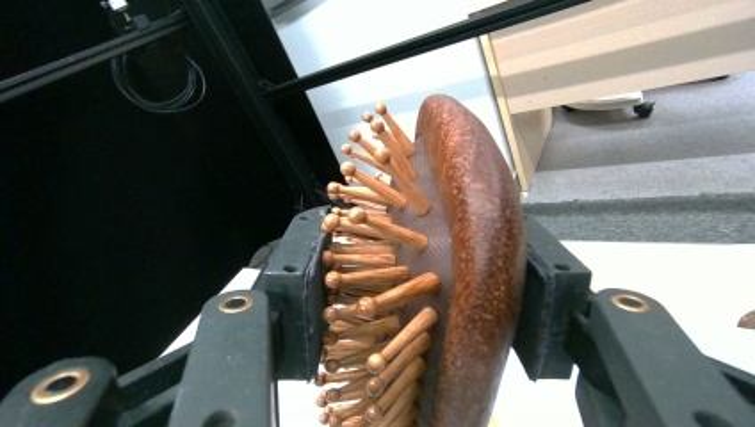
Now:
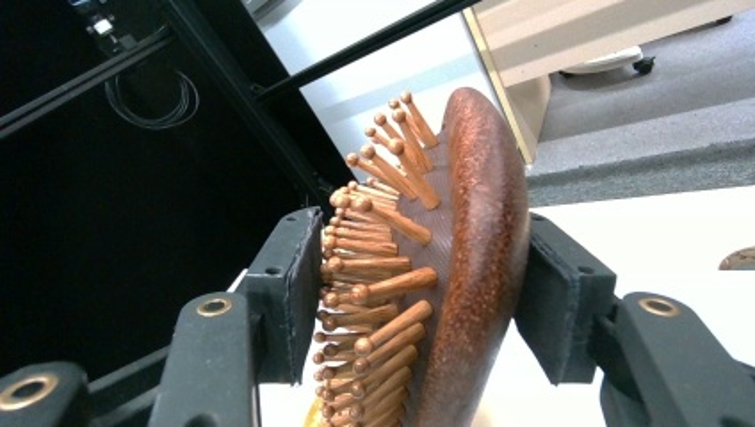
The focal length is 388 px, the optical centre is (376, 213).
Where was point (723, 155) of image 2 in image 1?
[713, 206]
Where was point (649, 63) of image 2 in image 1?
[648, 108]
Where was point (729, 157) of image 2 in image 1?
[717, 208]
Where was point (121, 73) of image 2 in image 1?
[130, 52]
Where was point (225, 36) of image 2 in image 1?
[240, 29]
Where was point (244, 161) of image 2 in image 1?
[243, 155]
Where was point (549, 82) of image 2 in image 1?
[551, 114]
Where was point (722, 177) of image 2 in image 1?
[710, 226]
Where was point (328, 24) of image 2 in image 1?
[344, 30]
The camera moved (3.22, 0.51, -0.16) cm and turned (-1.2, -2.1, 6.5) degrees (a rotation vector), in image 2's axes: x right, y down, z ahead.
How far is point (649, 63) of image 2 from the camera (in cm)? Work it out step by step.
Same point in image 1: (648, 108)
Lens distortion: small
Without the rotation = (648, 108) rotated by (1.2, 2.1, -6.5) degrees = (657, 64)
Parallax in x = 657 − 649 = 8 px, too small to triangulate
Depth ≈ 145.5 cm
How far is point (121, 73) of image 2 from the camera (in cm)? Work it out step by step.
Same point in image 1: (130, 52)
Lens distortion: small
Without the rotation = (130, 52) rotated by (1.2, 2.1, -6.5) degrees = (131, 74)
Parallax in x = 131 − 121 = 10 px
Pixels from centre = 131 − 376 = -245 px
Depth = (focal length × move right − pixels from centre × move ahead) ÷ parallax = (388 × 3.22 − (-245) × (-0.16)) ÷ 10 = (1249.36 − 39.2) ÷ 10 = 1210.16 ÷ 10 = 121.0 cm
